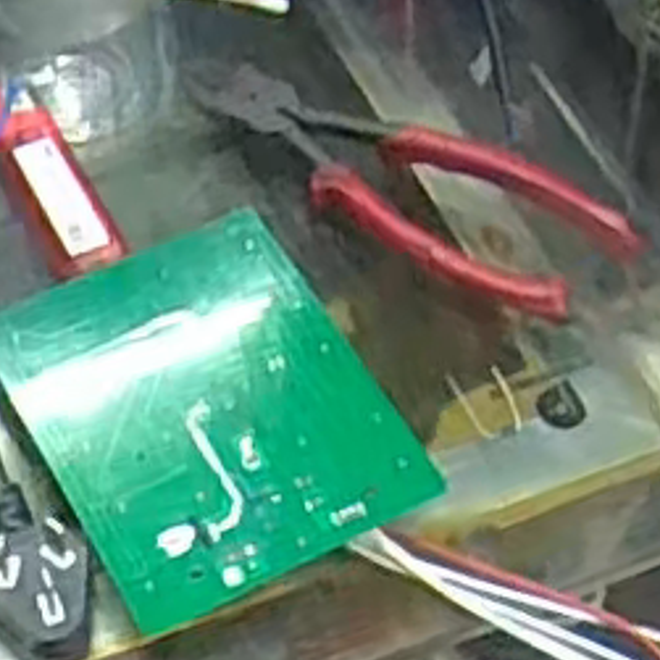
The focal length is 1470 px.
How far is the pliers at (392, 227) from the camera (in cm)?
47.6
